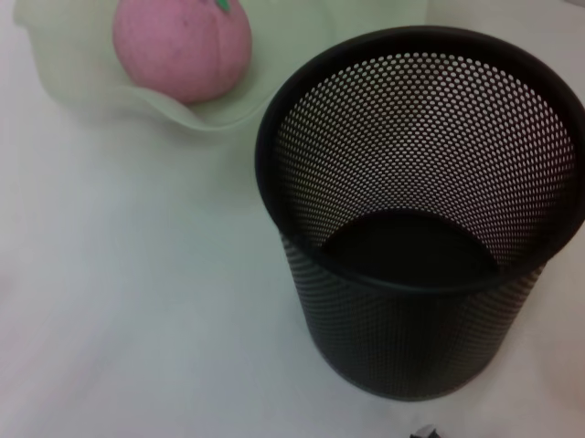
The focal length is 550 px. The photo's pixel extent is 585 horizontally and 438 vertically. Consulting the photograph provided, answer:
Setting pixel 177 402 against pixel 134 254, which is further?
pixel 134 254

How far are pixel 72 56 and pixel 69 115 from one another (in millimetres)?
32

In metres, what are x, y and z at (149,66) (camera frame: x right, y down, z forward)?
(-0.067, -0.070, 0.252)

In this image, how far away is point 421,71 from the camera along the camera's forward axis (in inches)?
6.71

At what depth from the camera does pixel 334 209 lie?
216mm

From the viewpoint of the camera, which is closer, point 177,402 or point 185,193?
point 177,402

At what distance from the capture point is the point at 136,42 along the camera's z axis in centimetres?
25.2

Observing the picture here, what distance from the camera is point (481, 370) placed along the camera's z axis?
19.3cm

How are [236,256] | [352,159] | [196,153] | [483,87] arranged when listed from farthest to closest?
[196,153] > [236,256] > [352,159] > [483,87]

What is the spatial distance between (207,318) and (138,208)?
2.82 inches

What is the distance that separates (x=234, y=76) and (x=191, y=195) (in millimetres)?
62

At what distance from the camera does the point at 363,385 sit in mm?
193

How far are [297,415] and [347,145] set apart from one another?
0.318 ft

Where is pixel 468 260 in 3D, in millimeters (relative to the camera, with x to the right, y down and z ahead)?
(66, 16, 217)

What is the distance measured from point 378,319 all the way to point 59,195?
0.650 feet

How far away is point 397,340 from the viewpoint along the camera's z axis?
0.147 metres

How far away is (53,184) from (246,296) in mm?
124

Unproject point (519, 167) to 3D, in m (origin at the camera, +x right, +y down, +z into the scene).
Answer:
(0.068, -0.016, 0.172)

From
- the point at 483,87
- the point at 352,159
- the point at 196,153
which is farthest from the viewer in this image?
the point at 196,153

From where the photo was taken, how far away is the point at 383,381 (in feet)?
0.593

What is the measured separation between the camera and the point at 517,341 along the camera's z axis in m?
0.200

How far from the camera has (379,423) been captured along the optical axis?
7.53 inches

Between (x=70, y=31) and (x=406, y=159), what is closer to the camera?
(x=406, y=159)
